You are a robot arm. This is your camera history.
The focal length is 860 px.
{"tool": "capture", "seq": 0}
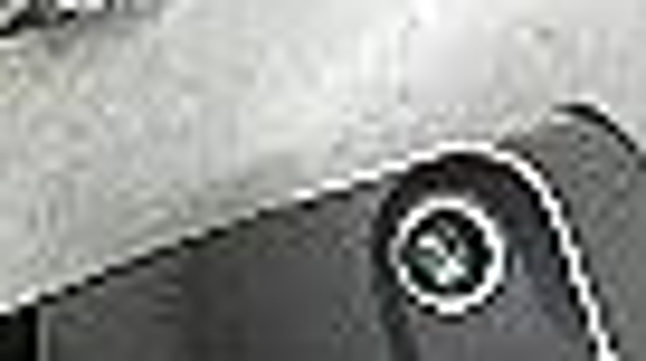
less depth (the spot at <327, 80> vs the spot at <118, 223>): the spot at <327, 80>
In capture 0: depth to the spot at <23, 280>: 0.99 metres
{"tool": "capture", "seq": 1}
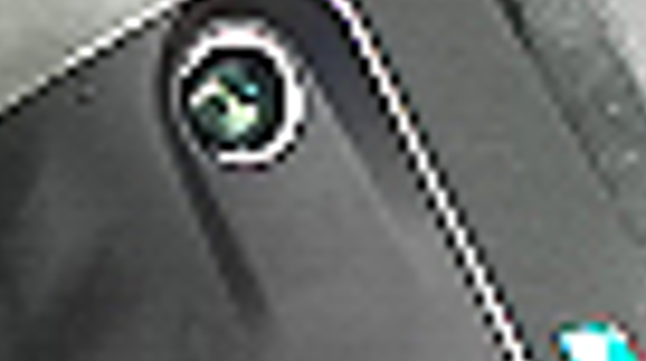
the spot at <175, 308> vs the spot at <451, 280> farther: the spot at <175, 308>
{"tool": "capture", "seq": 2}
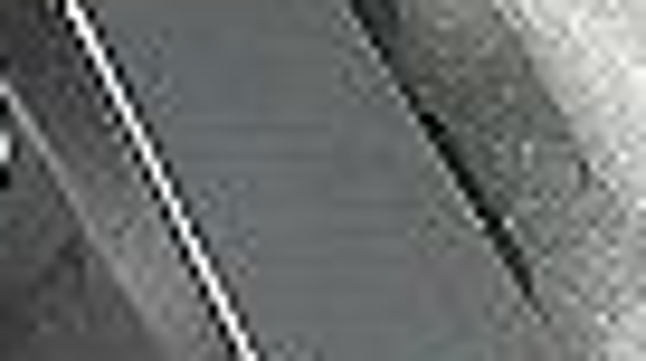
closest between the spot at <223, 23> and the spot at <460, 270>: the spot at <223, 23>
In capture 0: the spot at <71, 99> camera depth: 0.96 metres
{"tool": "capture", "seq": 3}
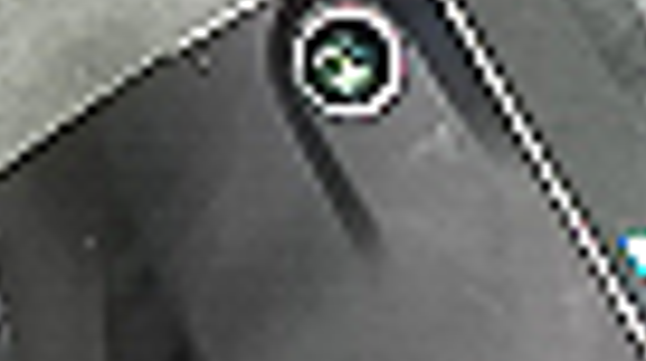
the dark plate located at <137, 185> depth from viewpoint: 0.49 metres
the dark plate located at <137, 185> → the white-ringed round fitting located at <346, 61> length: 0.16 metres
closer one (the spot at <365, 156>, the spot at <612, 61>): the spot at <365, 156>
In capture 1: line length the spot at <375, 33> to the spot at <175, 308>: 0.15 metres
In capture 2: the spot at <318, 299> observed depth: 0.23 metres
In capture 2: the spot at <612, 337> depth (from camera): 0.47 metres
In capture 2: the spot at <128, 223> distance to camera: 0.22 metres
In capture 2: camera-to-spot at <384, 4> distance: 0.43 metres
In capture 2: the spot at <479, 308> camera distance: 0.29 metres
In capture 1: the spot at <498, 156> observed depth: 0.35 metres
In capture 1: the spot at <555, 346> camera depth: 0.32 metres
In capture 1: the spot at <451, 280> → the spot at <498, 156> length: 0.06 metres
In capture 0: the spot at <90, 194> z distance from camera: 0.94 metres
